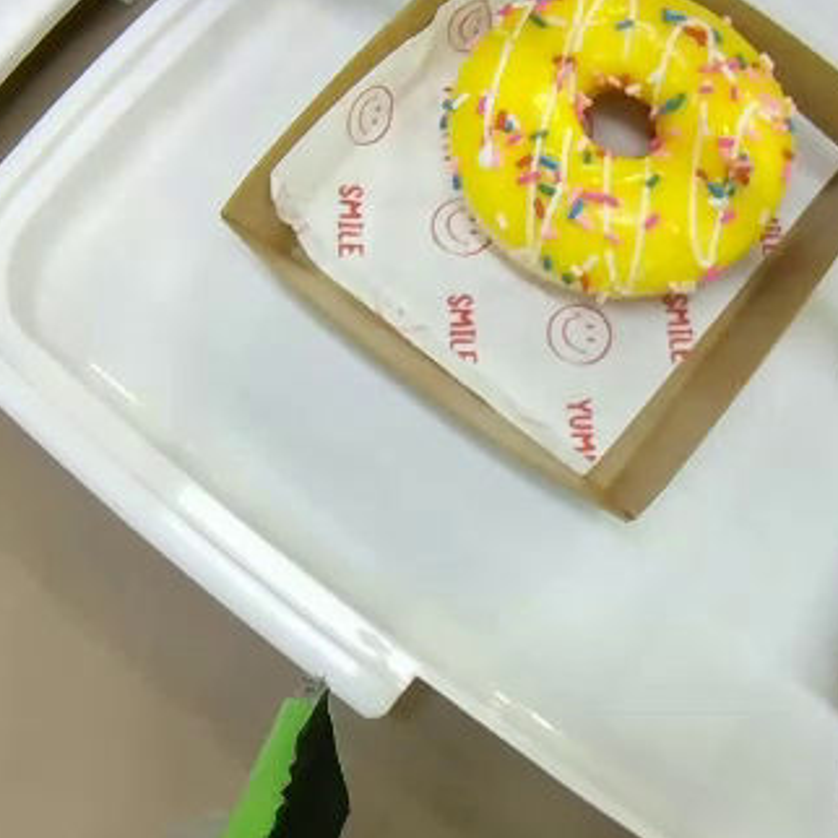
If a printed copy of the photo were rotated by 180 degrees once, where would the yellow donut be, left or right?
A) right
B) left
B

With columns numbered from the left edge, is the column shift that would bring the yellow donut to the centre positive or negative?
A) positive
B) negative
B

